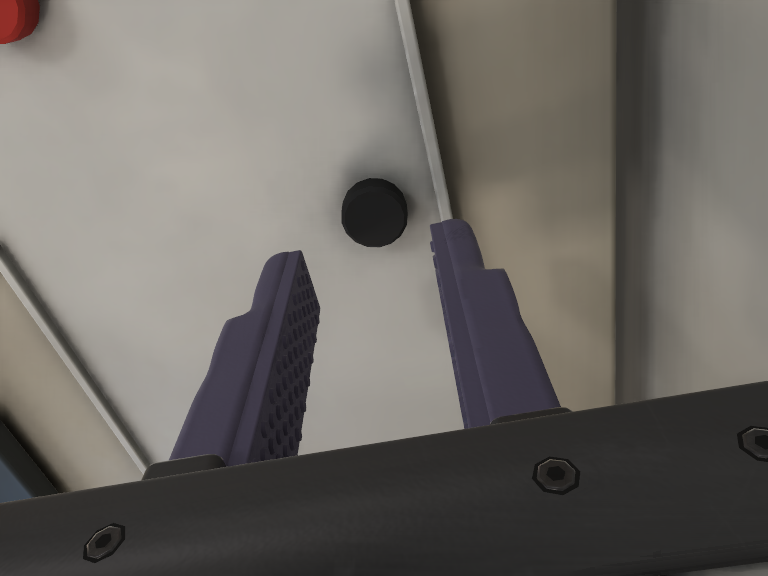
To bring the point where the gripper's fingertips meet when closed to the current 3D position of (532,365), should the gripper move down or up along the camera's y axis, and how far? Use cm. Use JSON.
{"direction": "down", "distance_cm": 1.8}

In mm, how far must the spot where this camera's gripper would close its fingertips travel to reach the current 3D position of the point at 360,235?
34

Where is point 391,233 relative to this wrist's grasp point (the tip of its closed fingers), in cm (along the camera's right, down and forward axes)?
(0.6, -1.2, 3.1)

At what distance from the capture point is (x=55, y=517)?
0.07 metres

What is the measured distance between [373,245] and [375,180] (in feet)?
0.07

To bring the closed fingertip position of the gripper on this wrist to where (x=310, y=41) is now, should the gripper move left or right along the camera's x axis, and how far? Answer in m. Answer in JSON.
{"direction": "left", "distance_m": 0.018}

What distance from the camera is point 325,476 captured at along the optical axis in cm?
6.4

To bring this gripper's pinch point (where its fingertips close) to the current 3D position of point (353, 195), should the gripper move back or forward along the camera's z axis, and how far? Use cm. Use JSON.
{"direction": "forward", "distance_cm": 2.5}

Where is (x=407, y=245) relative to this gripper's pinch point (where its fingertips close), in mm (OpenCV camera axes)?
(11, -10, 44)

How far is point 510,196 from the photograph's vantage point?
0.19 m

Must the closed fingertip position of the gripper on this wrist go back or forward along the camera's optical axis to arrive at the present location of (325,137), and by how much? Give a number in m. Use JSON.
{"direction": "forward", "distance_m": 0.024}

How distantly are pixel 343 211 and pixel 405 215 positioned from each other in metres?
0.02

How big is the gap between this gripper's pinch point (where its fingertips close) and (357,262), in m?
0.05

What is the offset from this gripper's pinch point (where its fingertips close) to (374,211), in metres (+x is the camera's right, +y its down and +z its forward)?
(0.000, -0.019, 0.027)

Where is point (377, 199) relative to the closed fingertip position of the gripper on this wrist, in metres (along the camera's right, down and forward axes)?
(0.001, -0.023, 0.025)

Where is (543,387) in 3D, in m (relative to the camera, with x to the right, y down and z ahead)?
(0.025, 0.015, 0.086)

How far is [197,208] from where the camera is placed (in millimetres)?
189

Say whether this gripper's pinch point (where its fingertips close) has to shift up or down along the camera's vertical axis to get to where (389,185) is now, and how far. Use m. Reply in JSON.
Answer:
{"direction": "up", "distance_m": 0.028}

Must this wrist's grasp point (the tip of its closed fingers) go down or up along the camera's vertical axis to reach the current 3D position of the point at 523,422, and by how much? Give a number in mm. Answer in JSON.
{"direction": "down", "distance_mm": 21}

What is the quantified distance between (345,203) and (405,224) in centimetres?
2.1
